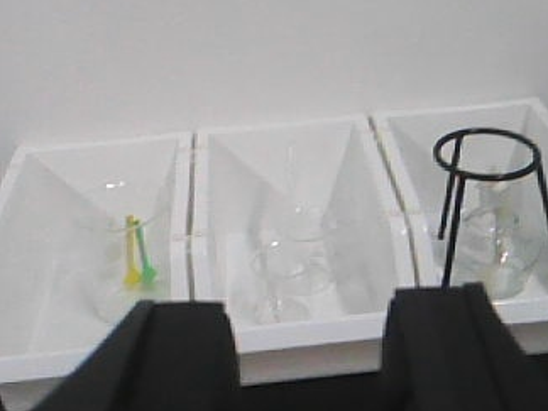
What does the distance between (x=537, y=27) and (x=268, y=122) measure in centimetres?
25.1

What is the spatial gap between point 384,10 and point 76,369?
633 millimetres

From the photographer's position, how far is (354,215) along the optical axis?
701 millimetres

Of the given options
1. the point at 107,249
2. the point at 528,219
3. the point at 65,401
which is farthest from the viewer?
the point at 107,249

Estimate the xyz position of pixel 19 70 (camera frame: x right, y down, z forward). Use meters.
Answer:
(-0.214, -0.114, 0.700)

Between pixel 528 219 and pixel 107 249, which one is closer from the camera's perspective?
pixel 528 219

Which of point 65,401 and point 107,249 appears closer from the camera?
point 65,401

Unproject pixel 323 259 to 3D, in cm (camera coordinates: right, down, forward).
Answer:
(4.3, 4.7, 72.6)

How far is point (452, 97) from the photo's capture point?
2.432 feet

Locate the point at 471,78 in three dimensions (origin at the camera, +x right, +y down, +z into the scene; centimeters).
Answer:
(17.7, -11.3, 73.2)

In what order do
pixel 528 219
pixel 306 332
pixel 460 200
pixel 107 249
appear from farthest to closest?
pixel 107 249, pixel 528 219, pixel 460 200, pixel 306 332

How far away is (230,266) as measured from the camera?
0.71m

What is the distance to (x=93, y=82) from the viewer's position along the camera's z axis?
0.71 m

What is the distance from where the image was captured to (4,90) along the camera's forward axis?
2.323ft

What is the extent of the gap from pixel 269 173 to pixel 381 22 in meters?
0.17

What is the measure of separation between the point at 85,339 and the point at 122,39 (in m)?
0.24

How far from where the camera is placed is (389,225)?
23.29 inches

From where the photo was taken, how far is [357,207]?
2.264 ft

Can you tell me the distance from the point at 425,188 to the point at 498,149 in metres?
0.07

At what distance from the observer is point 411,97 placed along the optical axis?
0.74m

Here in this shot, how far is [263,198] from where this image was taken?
76.3 cm

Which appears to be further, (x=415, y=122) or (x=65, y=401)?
(x=415, y=122)
